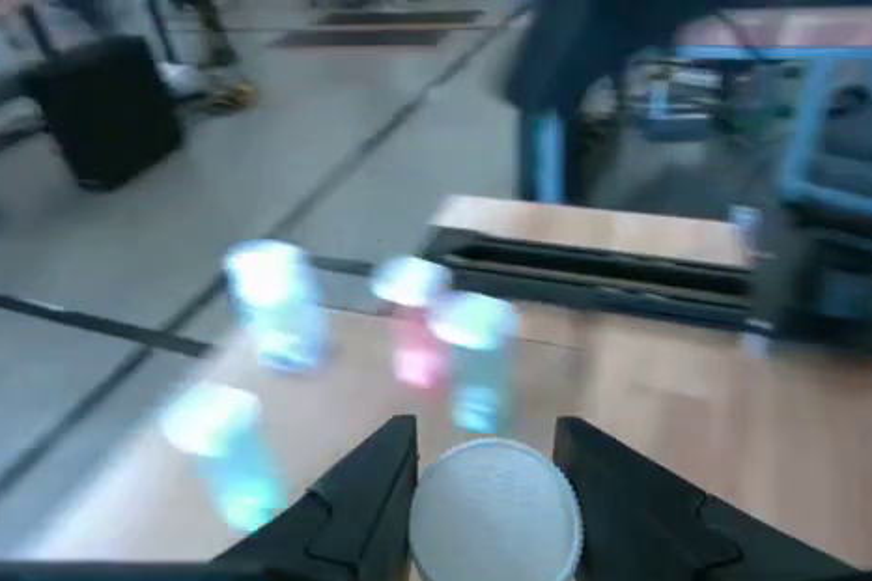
How far is the fingertip position from the white cap located at (493, 524)? Give it in centimetres. Reply in plain English. Distance from the fingertips to the white cap located at (493, 524): 2.4 centimetres.
